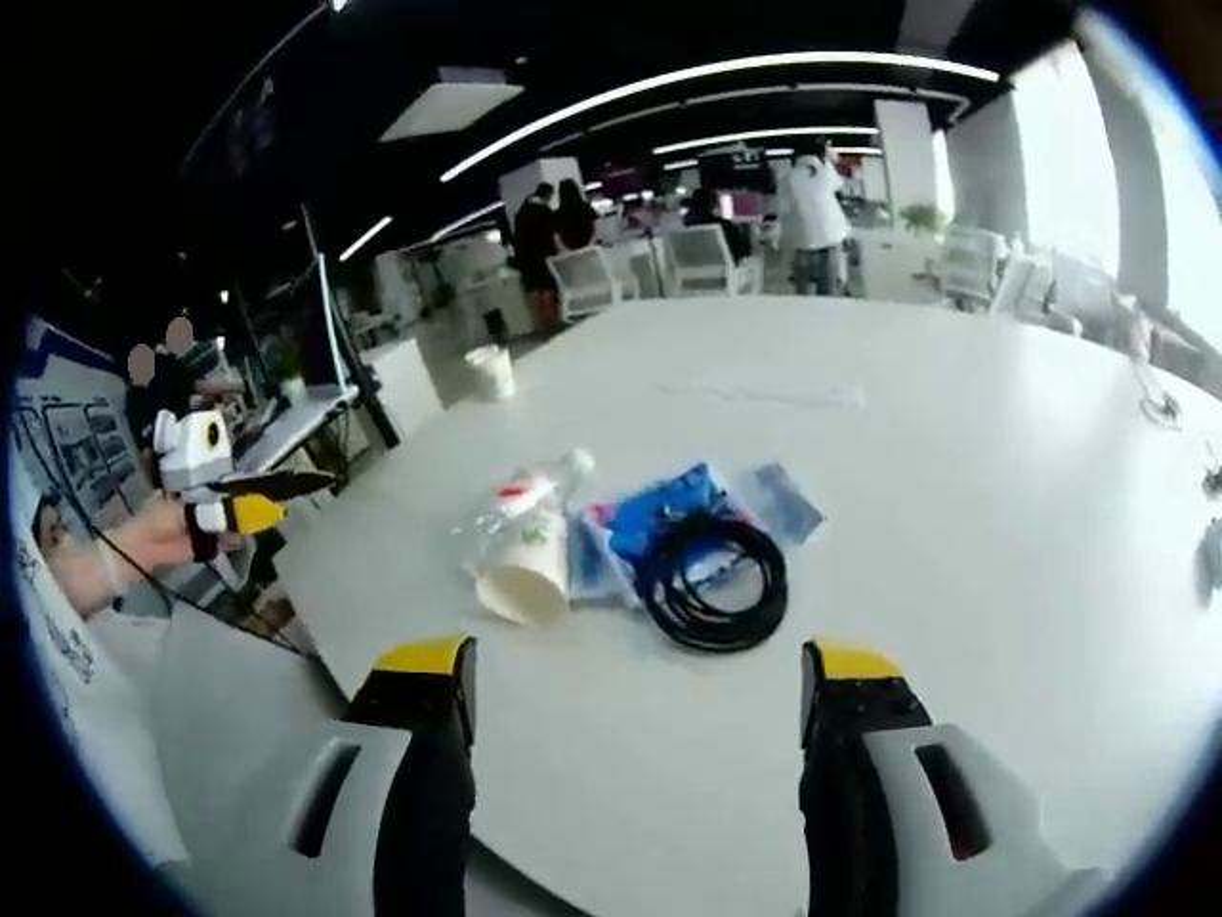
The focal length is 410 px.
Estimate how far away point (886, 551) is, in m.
0.29
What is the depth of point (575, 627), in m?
0.30
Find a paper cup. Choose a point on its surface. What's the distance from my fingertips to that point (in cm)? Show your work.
Where the fingertips would meet: at (667, 631), depth ≈ 12.8 cm
Paper cup: at (524, 581), depth ≈ 28.7 cm
Ahead = object depth - fingertip depth = 28.7 - 12.8 = 15.9 cm
Right of the fingertips ≈ -9.3 cm
Down from the fingertips ≈ 3.1 cm
Total distance = √(ahead² + right² + down²) = √(15.9² + (-9.3)² + 3.1²) = 18.7 cm
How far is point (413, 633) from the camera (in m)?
0.32
